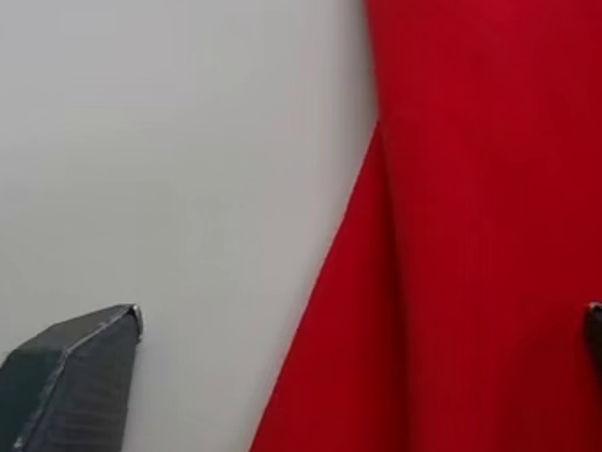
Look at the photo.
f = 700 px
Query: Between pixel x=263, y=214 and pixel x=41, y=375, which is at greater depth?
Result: pixel x=263, y=214
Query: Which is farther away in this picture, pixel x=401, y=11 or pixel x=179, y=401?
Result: pixel x=401, y=11
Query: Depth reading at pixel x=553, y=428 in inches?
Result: approximately 3.5in
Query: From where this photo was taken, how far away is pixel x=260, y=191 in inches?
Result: approximately 4.8in
